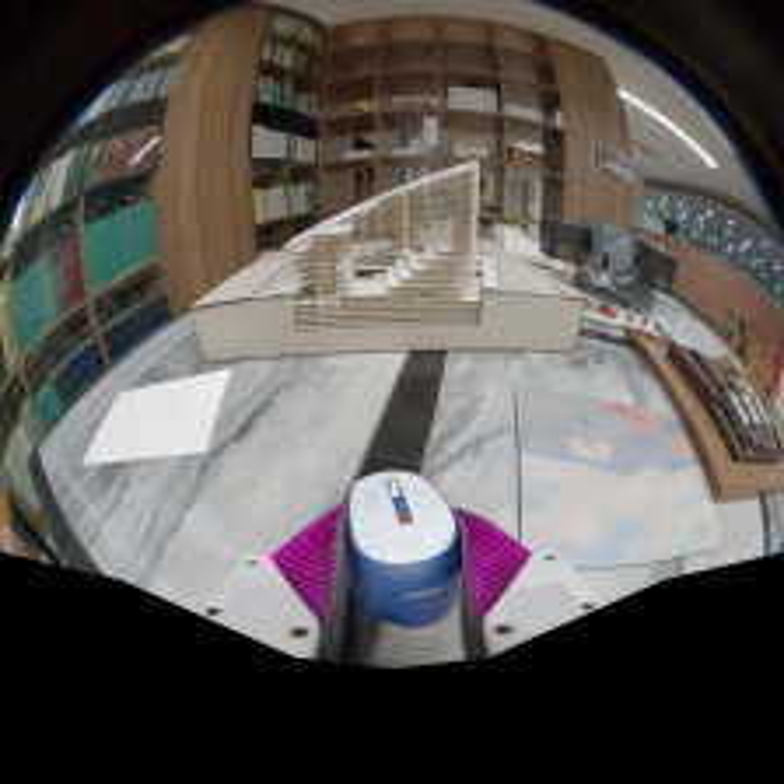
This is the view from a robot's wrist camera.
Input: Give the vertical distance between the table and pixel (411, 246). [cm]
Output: 12.1cm
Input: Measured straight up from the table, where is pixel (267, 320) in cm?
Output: 5.5cm
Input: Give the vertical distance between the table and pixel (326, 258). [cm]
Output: 12.6cm
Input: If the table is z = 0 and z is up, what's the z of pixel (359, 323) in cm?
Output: 4.3cm
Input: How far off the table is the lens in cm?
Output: 18.9cm
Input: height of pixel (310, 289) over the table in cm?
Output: 8.7cm
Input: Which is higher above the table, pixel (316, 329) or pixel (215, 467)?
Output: Pixel (316, 329)
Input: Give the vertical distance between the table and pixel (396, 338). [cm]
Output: 2.1cm
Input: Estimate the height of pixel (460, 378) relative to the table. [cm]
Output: 0.0cm
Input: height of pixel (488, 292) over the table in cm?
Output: 8.4cm
